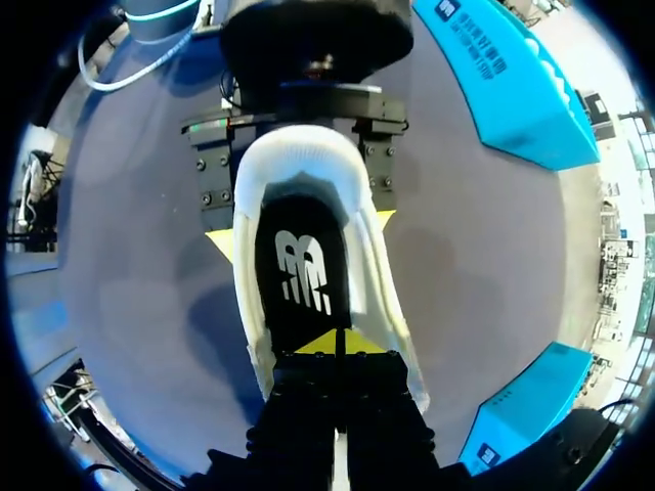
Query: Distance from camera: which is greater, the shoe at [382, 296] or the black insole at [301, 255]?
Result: the black insole
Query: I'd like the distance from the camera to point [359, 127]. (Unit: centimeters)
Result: 11.8cm
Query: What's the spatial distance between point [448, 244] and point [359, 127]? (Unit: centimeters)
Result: 14.8cm
